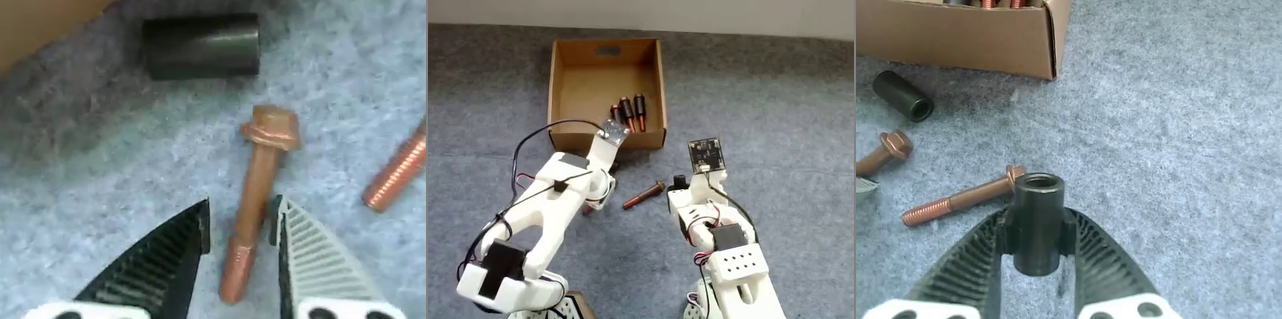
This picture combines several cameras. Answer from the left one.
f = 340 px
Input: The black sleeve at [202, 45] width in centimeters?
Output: ~1.6 centimetres
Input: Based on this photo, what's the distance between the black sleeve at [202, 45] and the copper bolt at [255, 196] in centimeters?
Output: ~5.0 centimetres
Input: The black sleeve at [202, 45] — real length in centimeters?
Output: ~3.1 centimetres
